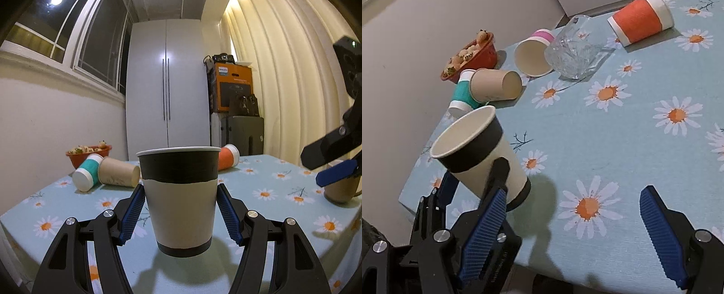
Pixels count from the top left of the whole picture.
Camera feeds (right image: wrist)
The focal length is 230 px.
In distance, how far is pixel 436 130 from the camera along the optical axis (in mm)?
552

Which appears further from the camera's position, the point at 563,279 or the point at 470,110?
the point at 470,110

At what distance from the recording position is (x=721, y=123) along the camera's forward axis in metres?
0.175

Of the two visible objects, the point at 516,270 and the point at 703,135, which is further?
the point at 516,270

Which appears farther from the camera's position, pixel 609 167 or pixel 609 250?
pixel 609 167

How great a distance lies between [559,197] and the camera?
0.240 meters

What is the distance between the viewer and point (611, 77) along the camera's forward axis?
0.998 feet

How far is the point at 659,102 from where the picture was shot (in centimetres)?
23.4

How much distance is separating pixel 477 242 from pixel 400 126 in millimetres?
798

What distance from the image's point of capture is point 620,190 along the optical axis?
0.205m

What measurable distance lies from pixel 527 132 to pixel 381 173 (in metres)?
0.631

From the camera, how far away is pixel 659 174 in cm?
19.0

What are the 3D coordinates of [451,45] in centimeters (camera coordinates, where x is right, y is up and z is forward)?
(-40.1, 42.3, 86.9)

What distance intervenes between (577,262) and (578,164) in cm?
10.5

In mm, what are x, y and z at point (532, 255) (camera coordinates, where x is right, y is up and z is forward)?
(-13, -109, 216)

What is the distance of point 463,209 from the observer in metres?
0.316

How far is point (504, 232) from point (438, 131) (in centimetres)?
45.5
